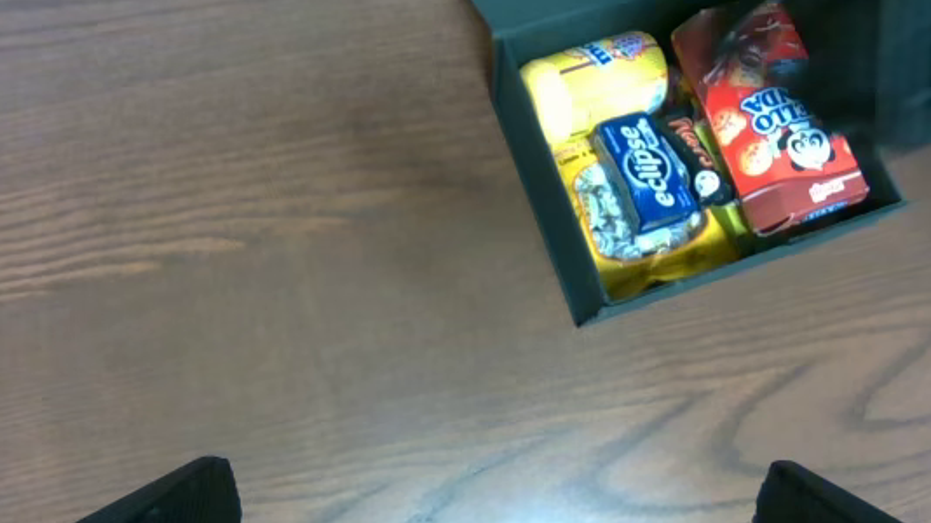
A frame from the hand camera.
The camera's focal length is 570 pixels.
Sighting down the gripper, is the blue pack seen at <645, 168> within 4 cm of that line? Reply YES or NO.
NO
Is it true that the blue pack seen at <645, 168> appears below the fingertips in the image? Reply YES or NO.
NO
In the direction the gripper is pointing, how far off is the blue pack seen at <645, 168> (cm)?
about 28.5 cm
